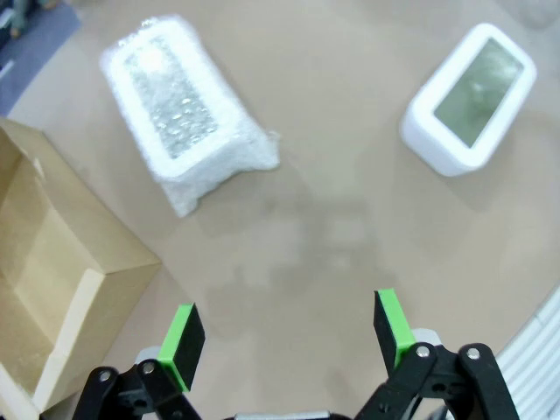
Query: Are the camera and the counter near (332, 236) separated by more than 400mm? Answer yes or no.
Result: No.
Query: How far is point (404, 147) from me, looking through this camera?
Result: Depth: 250mm.
Query: Give an estimate of the distance between point (136, 40) and the counter near (332, 236).
Result: Around 236mm.
Query: Camera-to-point (87, 318) range?
Result: Around 188mm.
